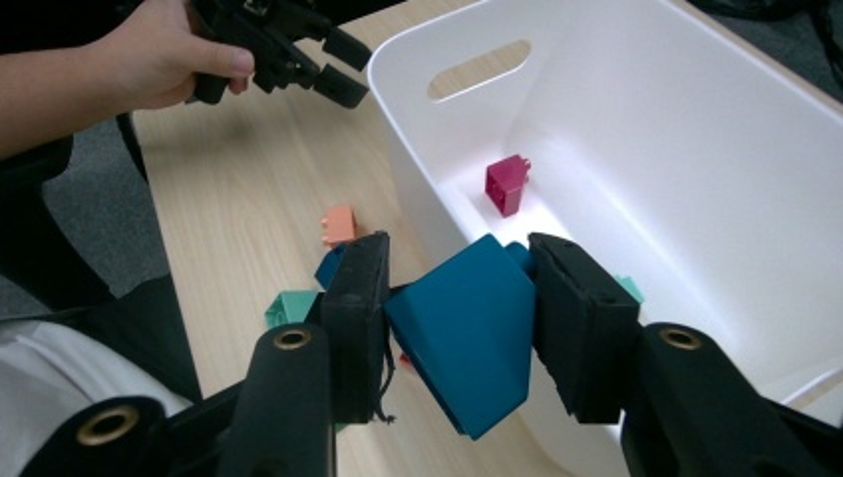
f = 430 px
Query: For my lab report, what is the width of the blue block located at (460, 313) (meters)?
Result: around 0.028 m
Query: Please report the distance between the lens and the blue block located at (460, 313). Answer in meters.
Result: around 0.089 m
